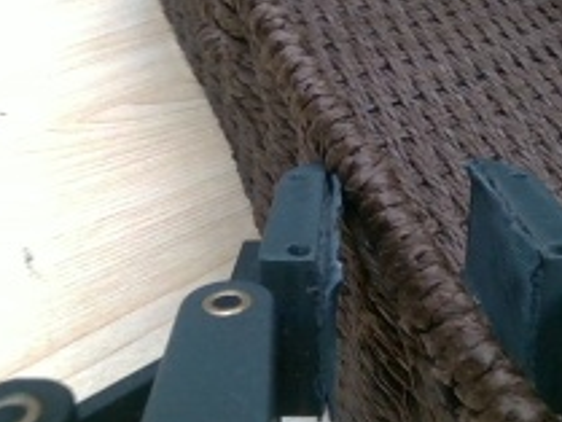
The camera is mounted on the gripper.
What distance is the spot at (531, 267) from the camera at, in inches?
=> Approx. 3.0 in.
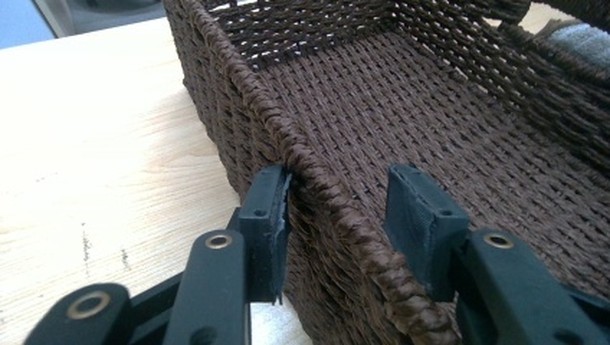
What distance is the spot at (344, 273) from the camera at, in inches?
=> Approx. 3.3 in.
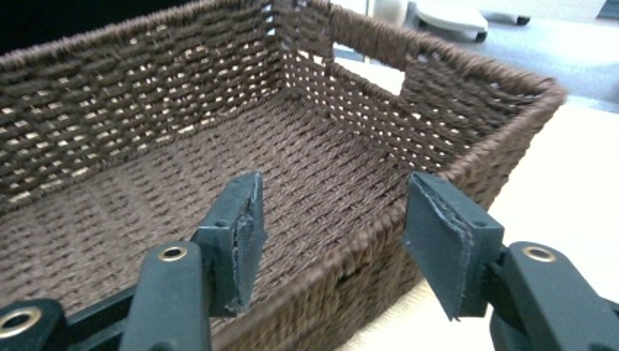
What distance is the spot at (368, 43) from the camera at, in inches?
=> Approx. 10.6 in.
